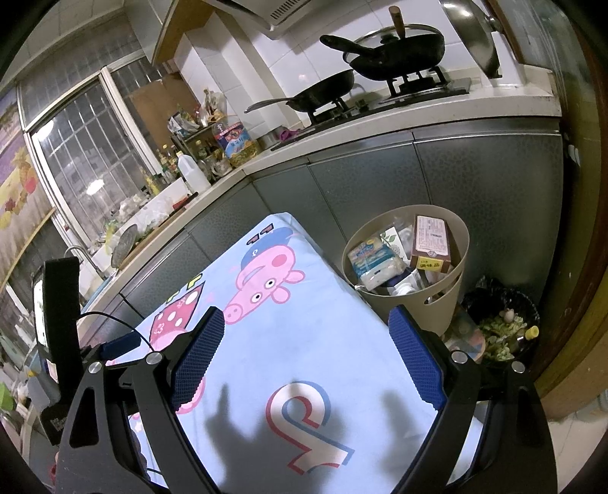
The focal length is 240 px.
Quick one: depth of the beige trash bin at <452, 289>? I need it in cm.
28.6

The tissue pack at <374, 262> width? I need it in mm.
65

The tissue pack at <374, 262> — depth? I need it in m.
0.322

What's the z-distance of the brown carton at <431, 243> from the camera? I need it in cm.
31.0

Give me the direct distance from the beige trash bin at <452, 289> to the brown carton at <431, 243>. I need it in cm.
7.5

